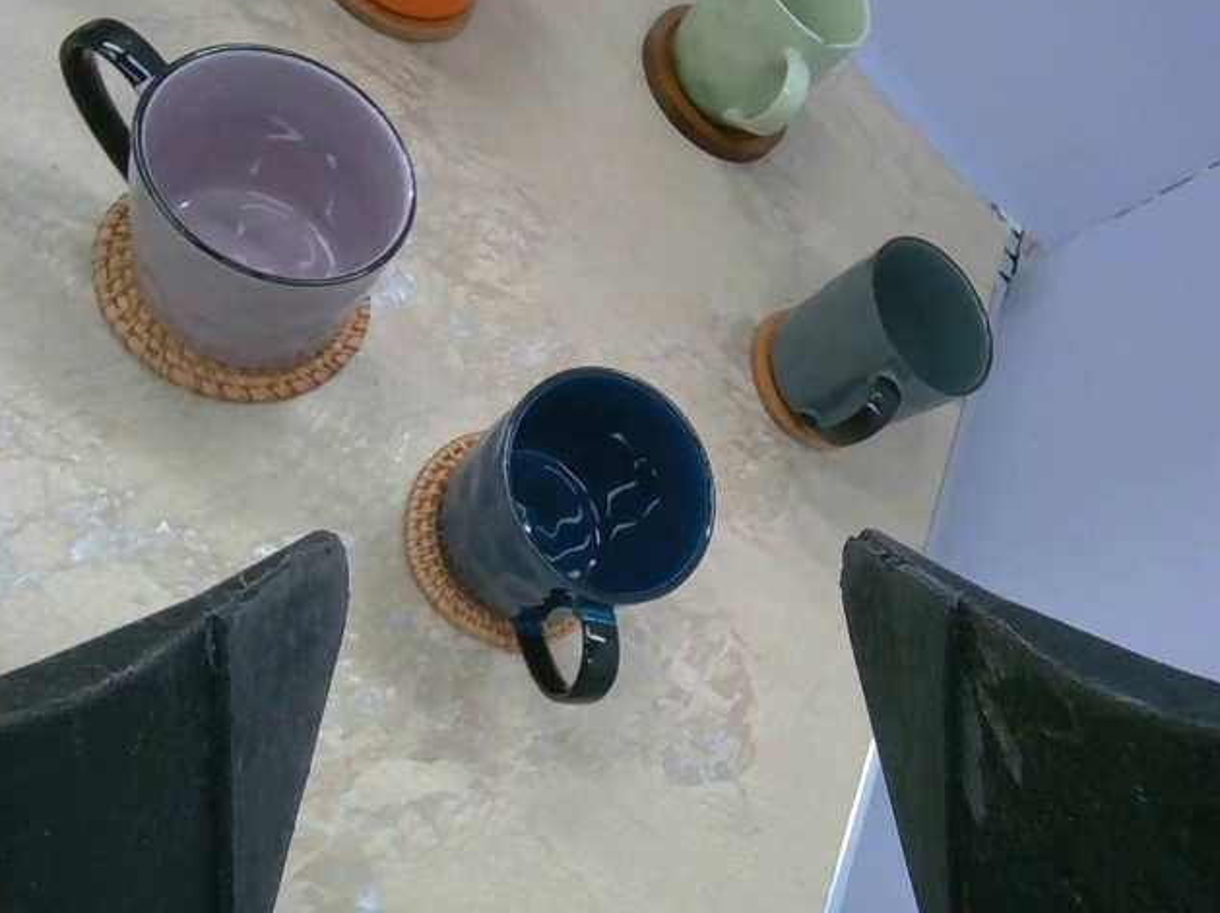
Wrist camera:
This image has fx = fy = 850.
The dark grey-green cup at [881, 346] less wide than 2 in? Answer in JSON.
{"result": false}
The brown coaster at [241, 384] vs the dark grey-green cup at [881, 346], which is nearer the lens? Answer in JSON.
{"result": "brown coaster"}
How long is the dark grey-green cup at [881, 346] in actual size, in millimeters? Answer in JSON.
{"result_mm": 116}
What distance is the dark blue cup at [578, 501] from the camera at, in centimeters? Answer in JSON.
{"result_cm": 38}
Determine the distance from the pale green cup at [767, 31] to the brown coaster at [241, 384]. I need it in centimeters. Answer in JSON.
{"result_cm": 33}
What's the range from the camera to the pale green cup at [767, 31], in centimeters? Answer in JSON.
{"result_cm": 45}
